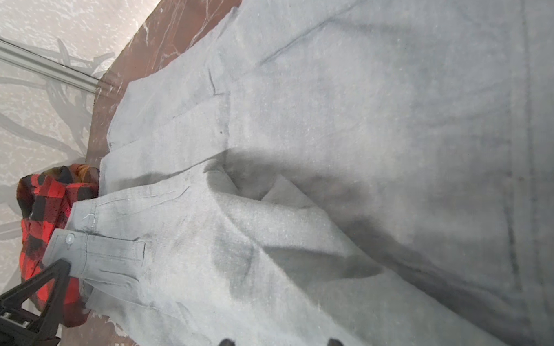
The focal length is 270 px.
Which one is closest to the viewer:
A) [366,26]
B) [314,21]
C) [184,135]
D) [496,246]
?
[496,246]

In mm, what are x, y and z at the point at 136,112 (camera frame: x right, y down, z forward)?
(-216, -84, 429)

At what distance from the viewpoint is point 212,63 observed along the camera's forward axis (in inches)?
11.23

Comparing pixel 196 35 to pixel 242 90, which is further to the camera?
pixel 196 35

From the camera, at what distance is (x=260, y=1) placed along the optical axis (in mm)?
228

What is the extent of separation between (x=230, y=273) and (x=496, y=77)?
0.561 ft

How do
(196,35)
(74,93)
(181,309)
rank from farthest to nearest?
(74,93)
(196,35)
(181,309)

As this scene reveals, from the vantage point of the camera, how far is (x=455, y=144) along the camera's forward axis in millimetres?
134

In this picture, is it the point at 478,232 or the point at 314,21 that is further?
the point at 314,21

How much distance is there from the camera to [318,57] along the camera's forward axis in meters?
0.204

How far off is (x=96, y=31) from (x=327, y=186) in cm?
64.5

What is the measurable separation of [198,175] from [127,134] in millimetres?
259

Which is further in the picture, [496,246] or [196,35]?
[196,35]

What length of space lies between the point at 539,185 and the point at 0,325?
44.6 centimetres

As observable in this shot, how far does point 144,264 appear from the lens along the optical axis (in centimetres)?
27.3

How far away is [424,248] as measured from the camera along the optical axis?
13.3 centimetres

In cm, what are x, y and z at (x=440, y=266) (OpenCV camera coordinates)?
(7.7, 4.2, 12.7)

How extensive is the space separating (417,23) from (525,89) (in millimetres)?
65

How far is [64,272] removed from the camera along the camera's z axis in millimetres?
327

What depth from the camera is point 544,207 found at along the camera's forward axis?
0.354 ft

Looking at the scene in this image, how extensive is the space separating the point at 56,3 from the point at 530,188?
28.42 inches

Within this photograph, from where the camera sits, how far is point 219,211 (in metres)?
0.191

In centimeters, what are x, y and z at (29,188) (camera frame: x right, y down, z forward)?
(-46.2, 2.8, 51.2)
